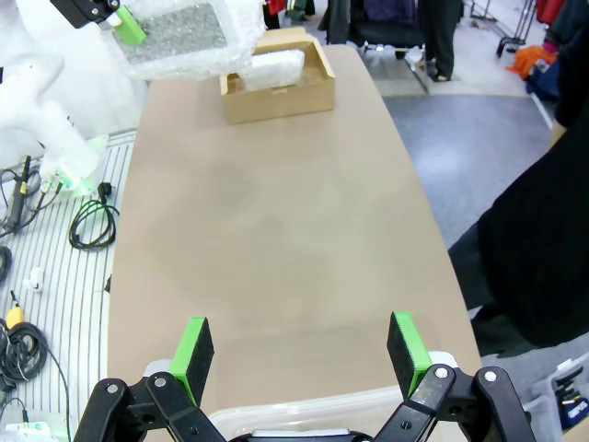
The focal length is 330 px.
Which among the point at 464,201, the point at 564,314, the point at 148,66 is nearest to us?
the point at 148,66

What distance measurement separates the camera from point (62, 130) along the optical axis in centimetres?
71.2

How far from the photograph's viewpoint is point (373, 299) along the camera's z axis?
507mm

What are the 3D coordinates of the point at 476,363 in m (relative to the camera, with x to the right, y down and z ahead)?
(0.281, 0.209, 0.438)

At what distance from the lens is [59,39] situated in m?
1.271

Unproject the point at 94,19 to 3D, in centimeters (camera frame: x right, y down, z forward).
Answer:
(-14.7, -15.3, 18.0)

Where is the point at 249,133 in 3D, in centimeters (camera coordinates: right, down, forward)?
(-9.8, -20.6, 70.8)

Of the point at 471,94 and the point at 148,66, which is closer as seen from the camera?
the point at 148,66

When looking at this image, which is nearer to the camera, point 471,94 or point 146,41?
point 146,41

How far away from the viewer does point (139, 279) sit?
0.544 meters

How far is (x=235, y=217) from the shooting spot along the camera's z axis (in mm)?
599

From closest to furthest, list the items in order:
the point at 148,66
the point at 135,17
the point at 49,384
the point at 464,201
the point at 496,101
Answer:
1. the point at 135,17
2. the point at 148,66
3. the point at 49,384
4. the point at 464,201
5. the point at 496,101

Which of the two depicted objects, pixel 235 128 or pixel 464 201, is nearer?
pixel 235 128

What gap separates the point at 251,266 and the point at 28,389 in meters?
0.652

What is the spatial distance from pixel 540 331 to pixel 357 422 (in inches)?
16.70

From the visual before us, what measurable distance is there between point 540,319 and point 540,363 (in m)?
1.103

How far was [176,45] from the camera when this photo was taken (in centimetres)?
22.4

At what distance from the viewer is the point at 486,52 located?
2.498 meters

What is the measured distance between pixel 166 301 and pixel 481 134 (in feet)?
7.078

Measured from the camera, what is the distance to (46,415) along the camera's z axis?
513 millimetres

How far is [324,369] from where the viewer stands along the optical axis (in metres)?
0.457

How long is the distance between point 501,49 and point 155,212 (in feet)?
10.522

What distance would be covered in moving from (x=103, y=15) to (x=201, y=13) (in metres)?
0.077
